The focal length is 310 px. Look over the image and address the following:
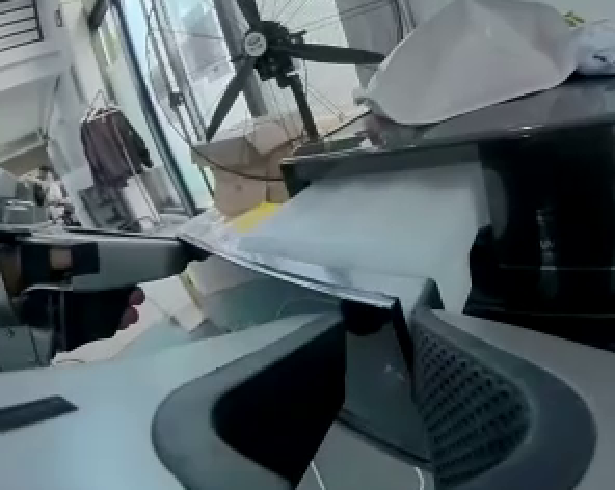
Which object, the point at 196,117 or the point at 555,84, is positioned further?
the point at 196,117

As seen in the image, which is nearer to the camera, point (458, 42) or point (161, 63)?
point (458, 42)

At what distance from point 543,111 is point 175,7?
8.274ft

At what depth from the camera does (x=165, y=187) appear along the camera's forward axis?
11.411 feet

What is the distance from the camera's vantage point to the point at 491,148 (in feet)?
0.507

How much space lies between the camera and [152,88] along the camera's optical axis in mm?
2319

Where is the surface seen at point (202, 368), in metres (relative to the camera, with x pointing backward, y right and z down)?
(-0.083, -0.027, 0.032)

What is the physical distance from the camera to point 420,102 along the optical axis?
19.9 cm

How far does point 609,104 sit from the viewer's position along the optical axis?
10.9cm

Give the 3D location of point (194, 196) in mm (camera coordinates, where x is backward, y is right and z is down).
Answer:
(-3095, -1120, -442)

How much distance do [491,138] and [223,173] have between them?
1481 mm

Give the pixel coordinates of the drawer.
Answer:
(348,227)

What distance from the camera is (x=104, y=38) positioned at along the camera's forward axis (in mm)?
2807

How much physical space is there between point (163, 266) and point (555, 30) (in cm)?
34.8

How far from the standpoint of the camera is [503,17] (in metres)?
0.163

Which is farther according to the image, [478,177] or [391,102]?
[391,102]

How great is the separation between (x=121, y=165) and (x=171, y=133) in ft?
2.019

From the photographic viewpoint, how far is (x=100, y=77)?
3.100m
